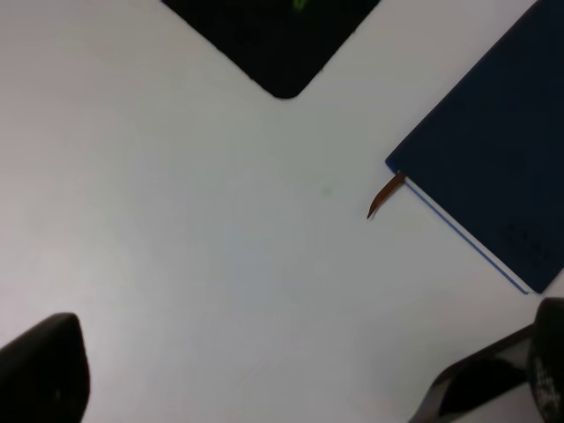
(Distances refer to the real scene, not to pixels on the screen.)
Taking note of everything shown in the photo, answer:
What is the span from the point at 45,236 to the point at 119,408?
0.479 feet

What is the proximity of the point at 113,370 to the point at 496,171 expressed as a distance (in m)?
0.344

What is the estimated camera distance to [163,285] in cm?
42.6

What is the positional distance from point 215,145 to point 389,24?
18.4 centimetres

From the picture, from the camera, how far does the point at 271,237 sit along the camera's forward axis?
1.427 ft

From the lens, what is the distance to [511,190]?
0.441 metres

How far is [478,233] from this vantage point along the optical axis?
1.430 feet

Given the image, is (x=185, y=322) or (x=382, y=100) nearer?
(x=185, y=322)

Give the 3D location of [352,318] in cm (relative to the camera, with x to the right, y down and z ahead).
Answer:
(5.6, 8.7, 42.5)

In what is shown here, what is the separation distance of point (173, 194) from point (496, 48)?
0.988 feet

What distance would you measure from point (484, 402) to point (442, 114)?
0.754ft

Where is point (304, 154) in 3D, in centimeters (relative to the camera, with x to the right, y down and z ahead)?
(2.0, -4.5, 44.8)

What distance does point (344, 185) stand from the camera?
1.457 ft

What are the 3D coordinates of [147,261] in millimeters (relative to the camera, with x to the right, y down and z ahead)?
(-107, 42, 429)

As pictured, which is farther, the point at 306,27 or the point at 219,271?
the point at 306,27

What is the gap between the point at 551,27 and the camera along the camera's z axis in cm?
46.6

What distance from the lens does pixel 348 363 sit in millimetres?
419

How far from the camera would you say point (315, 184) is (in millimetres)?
443

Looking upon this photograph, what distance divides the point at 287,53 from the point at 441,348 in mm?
273

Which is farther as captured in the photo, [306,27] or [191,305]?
[306,27]

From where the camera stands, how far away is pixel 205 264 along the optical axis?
43.0cm
